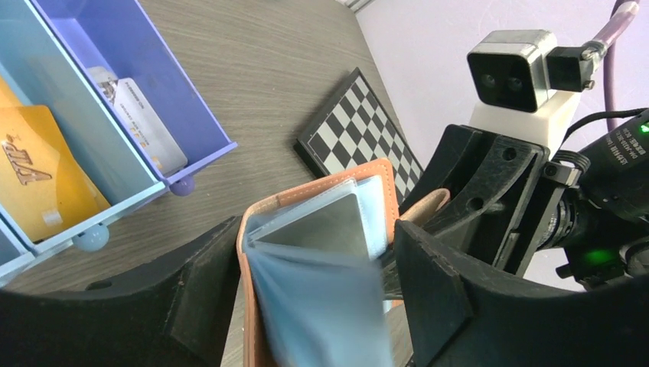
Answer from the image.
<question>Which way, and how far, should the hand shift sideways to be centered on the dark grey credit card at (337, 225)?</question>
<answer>1 cm right</answer>
